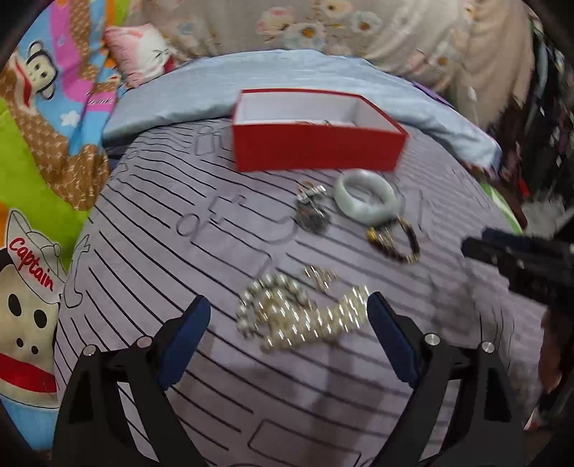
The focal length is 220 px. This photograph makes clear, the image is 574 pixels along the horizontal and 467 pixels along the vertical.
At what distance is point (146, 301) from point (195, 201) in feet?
0.401

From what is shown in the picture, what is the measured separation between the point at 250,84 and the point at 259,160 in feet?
1.149

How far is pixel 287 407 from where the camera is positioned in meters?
0.117

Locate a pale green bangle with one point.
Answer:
(366, 196)

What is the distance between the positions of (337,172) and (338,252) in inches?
4.97

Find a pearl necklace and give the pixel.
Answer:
[301,316]

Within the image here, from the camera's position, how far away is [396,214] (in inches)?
9.31

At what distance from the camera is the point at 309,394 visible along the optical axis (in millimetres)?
124

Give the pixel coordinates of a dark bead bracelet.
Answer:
(395, 239)

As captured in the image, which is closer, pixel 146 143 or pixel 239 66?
pixel 146 143

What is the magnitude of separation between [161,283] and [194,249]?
45 mm

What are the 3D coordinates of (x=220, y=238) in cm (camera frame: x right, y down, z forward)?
(-6.3, 0.5, 20.2)

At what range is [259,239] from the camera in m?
0.205

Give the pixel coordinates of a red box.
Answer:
[316, 146]

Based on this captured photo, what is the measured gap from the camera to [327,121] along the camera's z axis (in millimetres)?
390

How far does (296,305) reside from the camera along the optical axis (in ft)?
0.552

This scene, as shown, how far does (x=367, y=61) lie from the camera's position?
0.892 m

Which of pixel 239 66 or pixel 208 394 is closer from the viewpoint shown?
pixel 208 394

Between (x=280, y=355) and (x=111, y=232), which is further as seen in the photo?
(x=111, y=232)

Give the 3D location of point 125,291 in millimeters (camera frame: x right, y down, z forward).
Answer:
(-147, 53, 156)

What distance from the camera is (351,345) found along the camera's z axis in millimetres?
148
